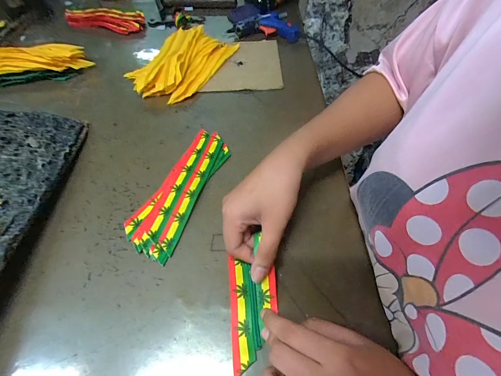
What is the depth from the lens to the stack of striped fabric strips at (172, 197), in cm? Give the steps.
Opposite edges: (216, 132), (144, 254)
Actual size across the view ≈ 17.9 cm
Size in pixels = √((216 − 144)² + (254 − 132)²) = 142 px
Focal length ≈ 270 px
Depth = focal length × actual size / size in pixels = 270 × 17.9 / 142 = 34.0 cm
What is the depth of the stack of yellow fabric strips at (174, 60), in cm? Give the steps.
Opposite edges: (124, 76), (239, 44)
Actual size across the view ≈ 21.7 cm
Size in pixels = √((239 − 124)² + (76 − 44)²) = 119 px
Depth = focal length × actual size / size in pixels = 270 × 21.7 / 119 = 49.2 cm
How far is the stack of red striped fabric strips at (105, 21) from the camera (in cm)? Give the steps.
Opposite edges: (64, 15), (145, 24)
Actual size across the view ≈ 18.1 cm
Size in pixels = √((145 − 64)² + (24 − 15)²) = 81 px
Depth = focal length × actual size / size in pixels = 270 × 18.1 / 81 = 60.3 cm
